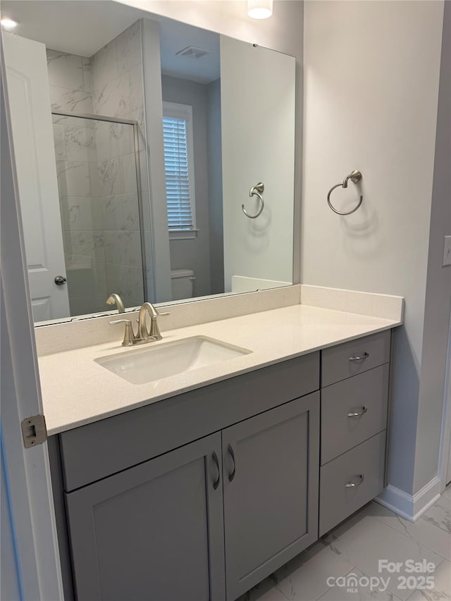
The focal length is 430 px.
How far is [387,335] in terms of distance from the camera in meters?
1.77

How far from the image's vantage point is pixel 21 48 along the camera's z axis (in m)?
1.33

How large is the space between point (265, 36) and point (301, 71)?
0.80 feet

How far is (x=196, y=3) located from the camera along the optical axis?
5.45ft

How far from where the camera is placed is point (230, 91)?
1.87 m

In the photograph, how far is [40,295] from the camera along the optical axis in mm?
1448

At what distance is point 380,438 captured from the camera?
1854 millimetres

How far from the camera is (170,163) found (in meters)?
1.72

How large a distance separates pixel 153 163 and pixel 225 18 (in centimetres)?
69

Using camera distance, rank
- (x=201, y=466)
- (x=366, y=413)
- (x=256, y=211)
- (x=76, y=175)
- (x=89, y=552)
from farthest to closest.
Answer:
(x=256, y=211), (x=366, y=413), (x=76, y=175), (x=201, y=466), (x=89, y=552)

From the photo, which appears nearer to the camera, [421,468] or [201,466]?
[201,466]

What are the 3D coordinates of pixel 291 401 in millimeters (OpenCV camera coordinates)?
(221, 339, 1436)

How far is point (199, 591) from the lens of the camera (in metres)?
1.27

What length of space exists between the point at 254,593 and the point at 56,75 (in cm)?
190

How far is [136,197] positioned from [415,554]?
5.83 ft

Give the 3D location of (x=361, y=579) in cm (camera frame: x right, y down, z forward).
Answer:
(50, 103, 158)

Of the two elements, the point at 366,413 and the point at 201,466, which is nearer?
the point at 201,466

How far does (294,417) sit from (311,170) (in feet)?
3.97

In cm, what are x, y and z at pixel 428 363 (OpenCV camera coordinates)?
(86, 27, 180)

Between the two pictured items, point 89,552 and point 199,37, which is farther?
point 199,37

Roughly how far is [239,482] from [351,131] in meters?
1.50

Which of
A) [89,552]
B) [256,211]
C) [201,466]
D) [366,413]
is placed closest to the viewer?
[89,552]

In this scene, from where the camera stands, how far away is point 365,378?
67.3 inches
